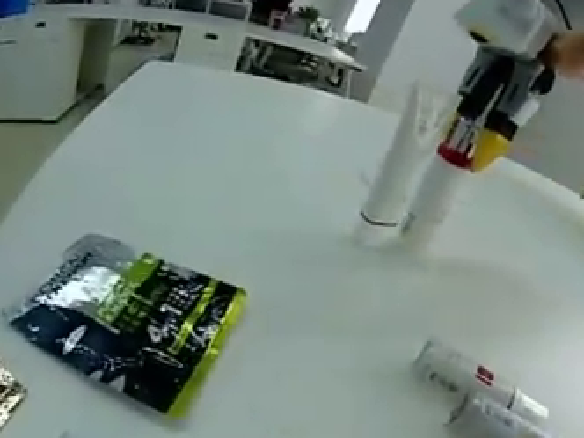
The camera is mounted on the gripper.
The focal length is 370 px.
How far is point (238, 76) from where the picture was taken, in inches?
36.9
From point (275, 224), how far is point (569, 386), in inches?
14.2
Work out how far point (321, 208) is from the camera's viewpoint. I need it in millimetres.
440
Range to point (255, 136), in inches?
23.1
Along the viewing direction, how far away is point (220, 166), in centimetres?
46.6
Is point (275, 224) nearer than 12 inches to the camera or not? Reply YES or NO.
NO
